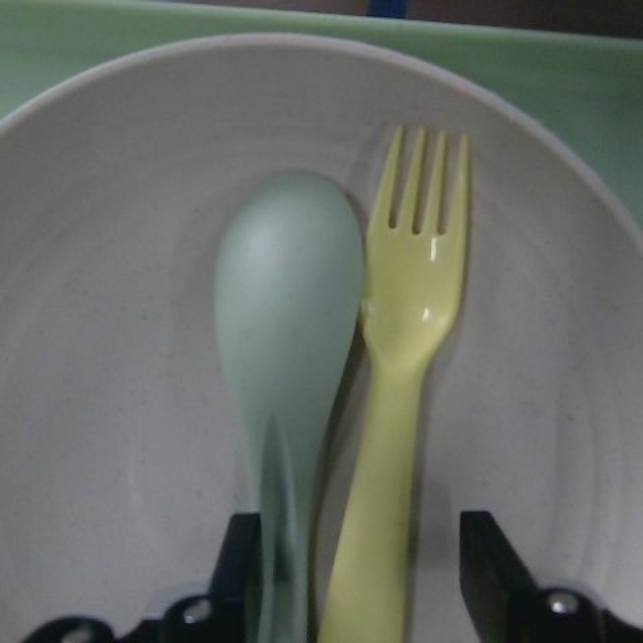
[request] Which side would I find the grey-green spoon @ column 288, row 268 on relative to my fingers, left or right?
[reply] left
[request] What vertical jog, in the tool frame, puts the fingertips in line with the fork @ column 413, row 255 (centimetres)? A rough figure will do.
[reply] up by 8 centimetres
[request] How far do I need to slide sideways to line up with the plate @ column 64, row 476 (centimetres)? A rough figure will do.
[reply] left by 8 centimetres
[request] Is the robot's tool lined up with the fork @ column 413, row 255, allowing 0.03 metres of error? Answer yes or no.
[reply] no
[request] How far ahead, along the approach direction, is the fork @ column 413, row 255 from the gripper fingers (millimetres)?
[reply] 5 millimetres
